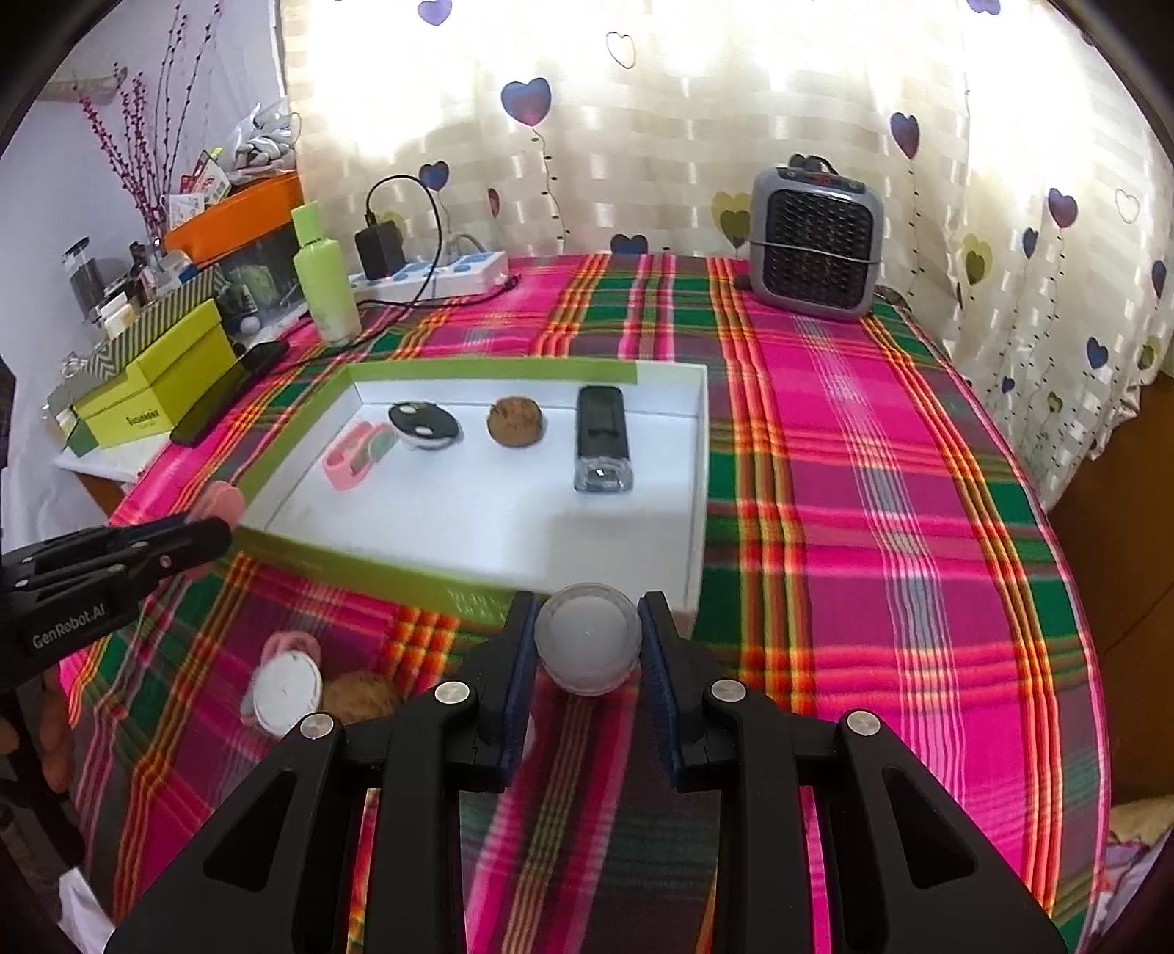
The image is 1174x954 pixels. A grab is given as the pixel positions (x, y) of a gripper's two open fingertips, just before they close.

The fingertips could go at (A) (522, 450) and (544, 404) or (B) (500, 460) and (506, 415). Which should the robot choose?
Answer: B

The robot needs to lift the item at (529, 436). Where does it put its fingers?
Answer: [[481, 448], [555, 426]]

